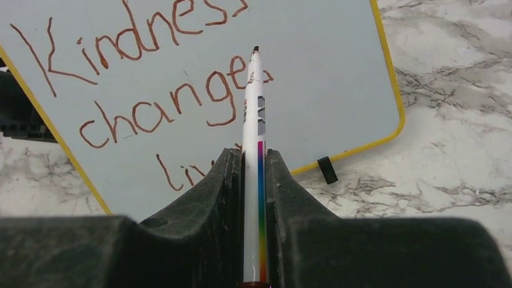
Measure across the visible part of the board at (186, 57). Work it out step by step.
Physical size ≈ 34.7 cm
Edges: (33, 104), (375, 1)
Size in pixels = √((375 - 33)² + (104 - 1)²) = 357 px
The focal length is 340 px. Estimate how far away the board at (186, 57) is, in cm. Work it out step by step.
Depth = focal length · physical size / size in pixels = 340 · 34.7 / 357 = 33.0 cm
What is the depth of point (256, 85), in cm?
16.9
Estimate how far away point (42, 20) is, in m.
0.308
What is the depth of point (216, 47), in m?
0.322
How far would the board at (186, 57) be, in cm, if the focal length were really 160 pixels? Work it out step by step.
Depth = focal length · physical size / size in pixels = 160 · 34.7 / 357 = 15.6 cm
